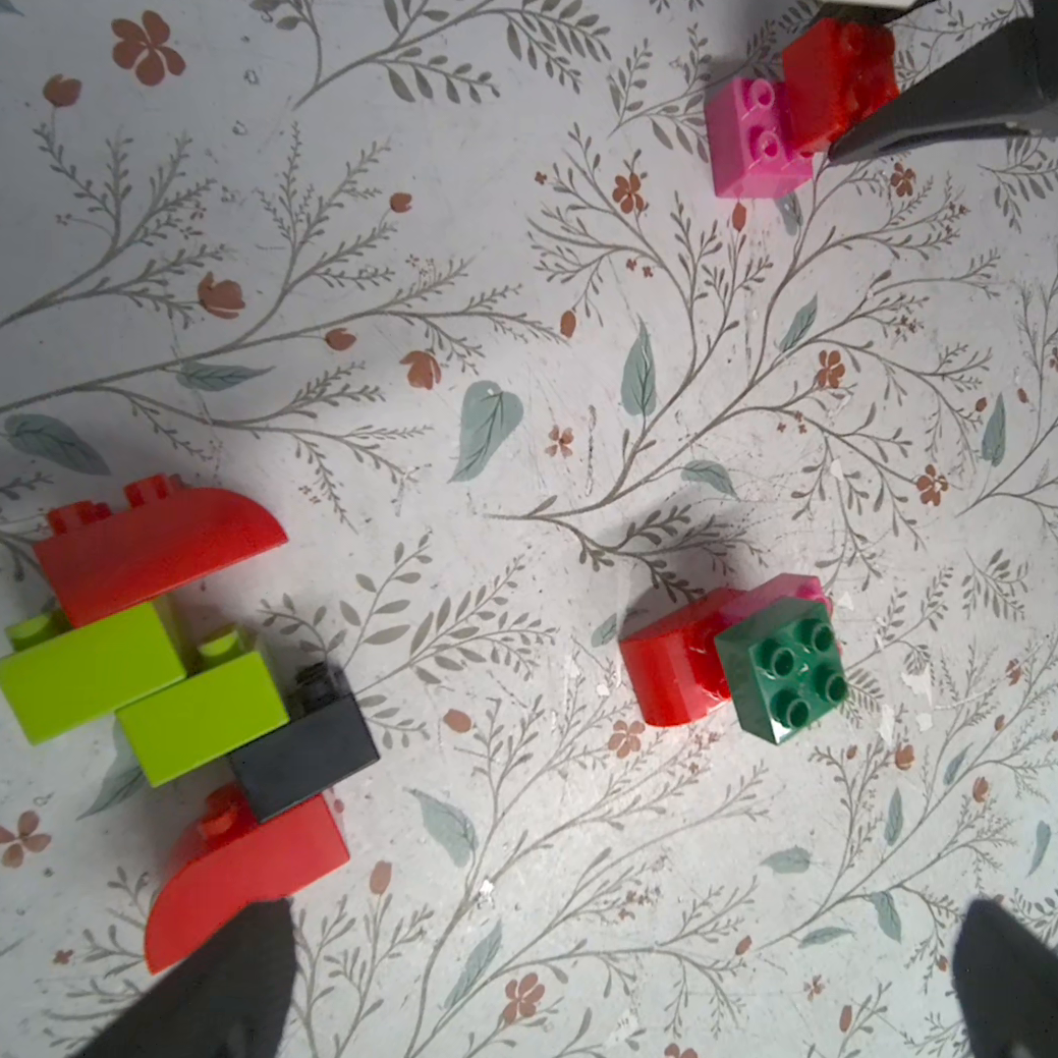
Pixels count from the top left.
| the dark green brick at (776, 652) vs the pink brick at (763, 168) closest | the dark green brick |
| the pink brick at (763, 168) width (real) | 3 cm |
